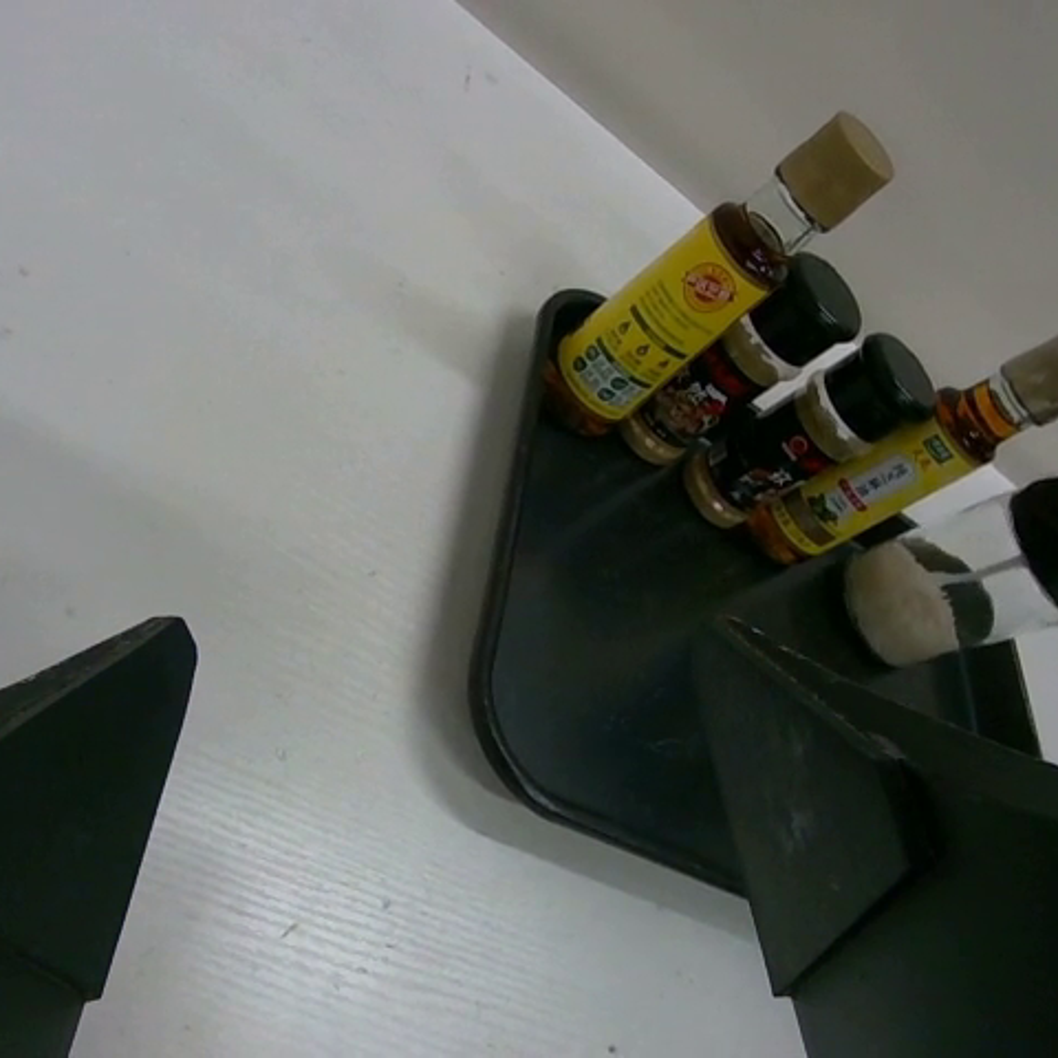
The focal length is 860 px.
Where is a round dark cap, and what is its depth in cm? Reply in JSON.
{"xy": [807, 314], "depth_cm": 32.1}
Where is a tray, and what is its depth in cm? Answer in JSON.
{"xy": [611, 571], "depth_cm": 35.0}
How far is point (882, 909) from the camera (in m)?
0.083
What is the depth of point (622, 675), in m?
0.328
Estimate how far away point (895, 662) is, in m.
0.430
